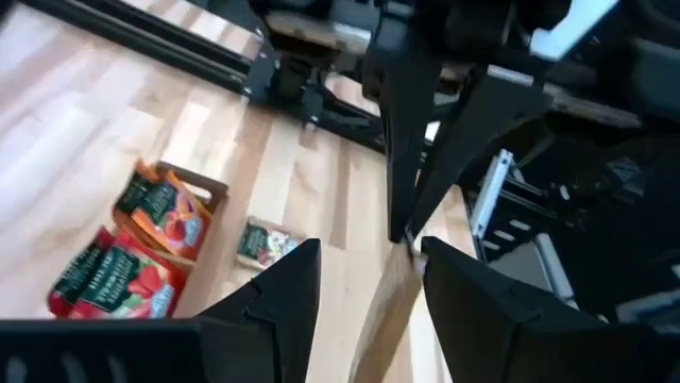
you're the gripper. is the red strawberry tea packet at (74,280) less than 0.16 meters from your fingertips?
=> no
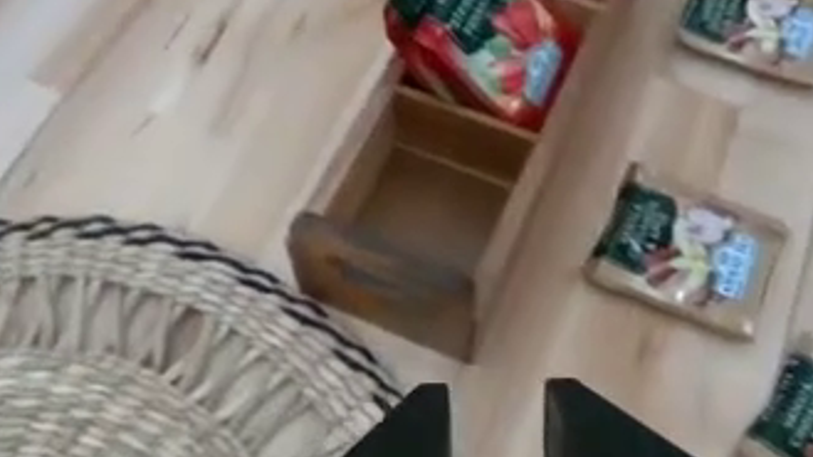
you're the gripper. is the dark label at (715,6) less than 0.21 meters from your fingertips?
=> no
